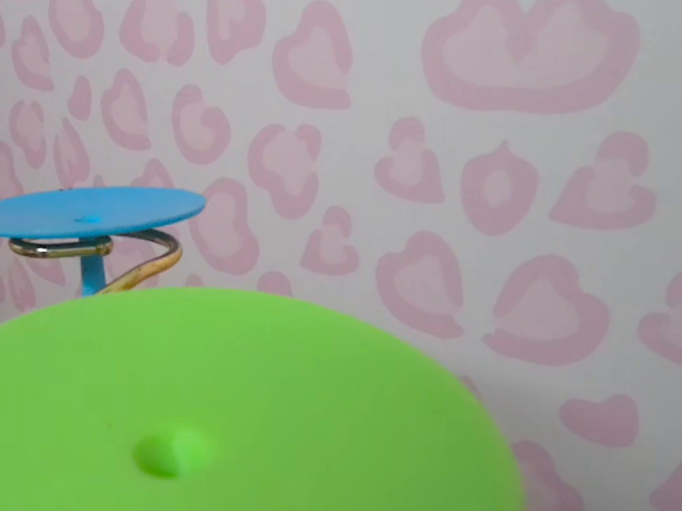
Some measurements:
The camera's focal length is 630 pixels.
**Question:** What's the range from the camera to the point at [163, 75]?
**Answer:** Roughly 48.8 cm from the viewpoint.

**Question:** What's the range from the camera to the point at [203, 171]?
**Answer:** Roughly 49.1 cm from the viewpoint.

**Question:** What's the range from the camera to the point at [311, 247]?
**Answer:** Roughly 46.3 cm from the viewpoint.

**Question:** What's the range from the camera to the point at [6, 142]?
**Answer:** Roughly 60.2 cm from the viewpoint.

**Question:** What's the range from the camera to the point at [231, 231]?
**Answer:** Roughly 49.3 cm from the viewpoint.

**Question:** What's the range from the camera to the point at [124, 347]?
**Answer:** Roughly 8.8 cm from the viewpoint.

